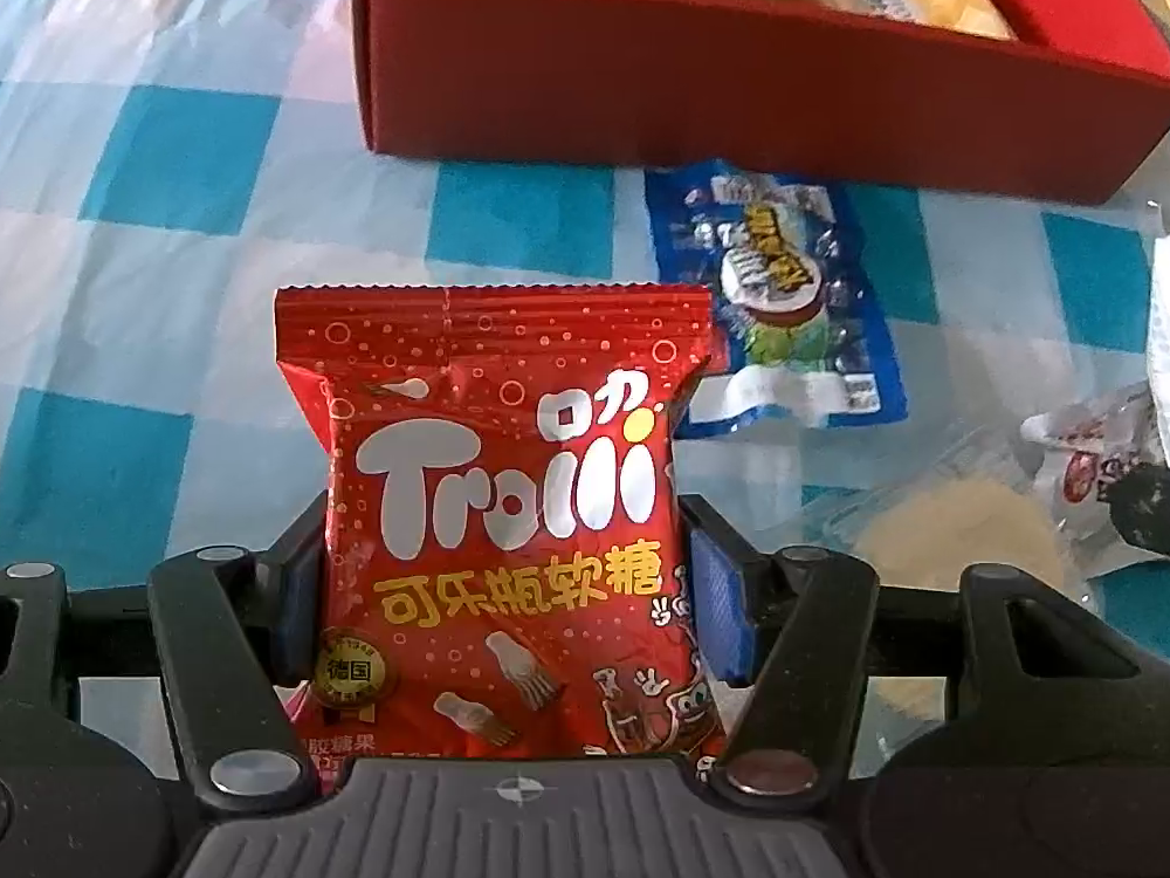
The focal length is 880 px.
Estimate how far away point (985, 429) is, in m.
0.243
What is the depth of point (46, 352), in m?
0.225
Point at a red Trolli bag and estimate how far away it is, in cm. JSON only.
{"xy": [504, 543], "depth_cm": 12.7}
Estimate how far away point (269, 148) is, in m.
0.264
